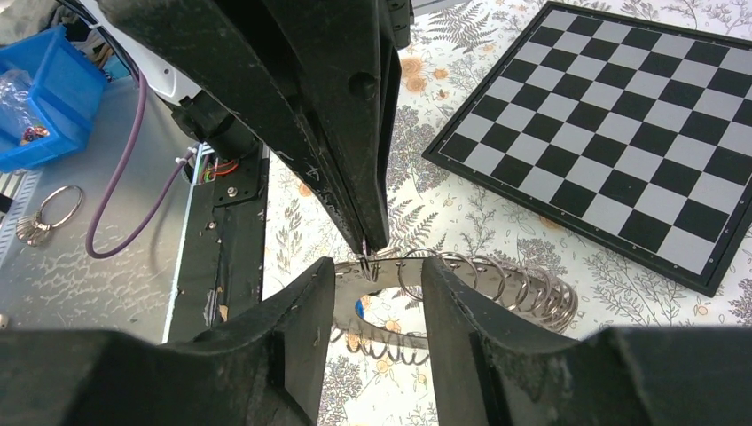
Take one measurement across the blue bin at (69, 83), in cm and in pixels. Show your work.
Physical span ≈ 24.5 cm
Edges: (53, 27), (53, 159)
Span in pixels = 159 − 27 = 132 px
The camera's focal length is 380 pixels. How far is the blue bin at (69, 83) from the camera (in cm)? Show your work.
Distance from the camera = focal length × physical span ÷ span in pixels = 380 × 24.5 ÷ 132 = 70.5 cm
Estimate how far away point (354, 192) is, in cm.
13.4
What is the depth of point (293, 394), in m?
0.08
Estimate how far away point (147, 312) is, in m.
0.49
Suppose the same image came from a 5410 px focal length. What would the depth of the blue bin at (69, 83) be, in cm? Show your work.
Distance from the camera = focal length × physical span ÷ span in pixels = 5410 × 24.5 ÷ 132 = 1004.1 cm
